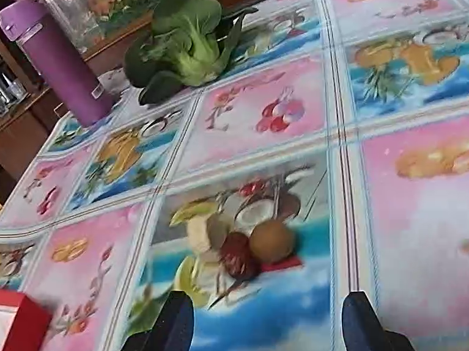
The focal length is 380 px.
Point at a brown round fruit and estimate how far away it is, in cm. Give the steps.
Position in the image: (273, 240)
Endpoints: (256, 226), (287, 257)
Apparent size = √((287 − 256)² + (257 − 226)²) = 44 px
Real size ≈ 2.1 cm
Depth = focal length × real size ÷ apparent size = 380 × 2.1 ÷ 44 = 18.1 cm
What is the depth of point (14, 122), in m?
1.265
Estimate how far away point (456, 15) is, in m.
0.285
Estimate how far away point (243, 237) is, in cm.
18.9
